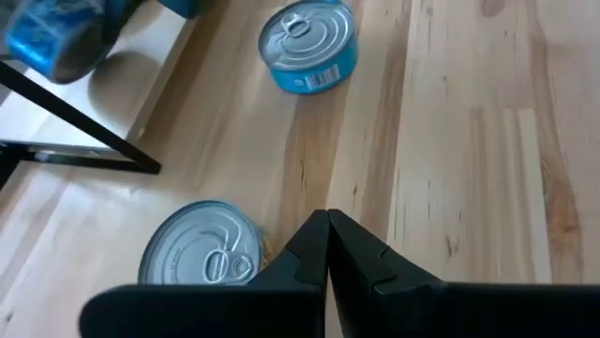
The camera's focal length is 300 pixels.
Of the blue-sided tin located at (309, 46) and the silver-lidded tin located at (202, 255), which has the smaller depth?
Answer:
silver-lidded tin
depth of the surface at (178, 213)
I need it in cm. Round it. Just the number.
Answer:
21
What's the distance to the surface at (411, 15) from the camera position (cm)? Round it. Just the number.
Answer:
27
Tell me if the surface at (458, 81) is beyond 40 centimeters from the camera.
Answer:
No
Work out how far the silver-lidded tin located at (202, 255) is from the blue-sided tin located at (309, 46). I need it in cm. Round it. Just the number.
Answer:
18
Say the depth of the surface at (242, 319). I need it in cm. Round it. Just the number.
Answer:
4
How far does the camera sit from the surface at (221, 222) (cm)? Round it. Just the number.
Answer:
20
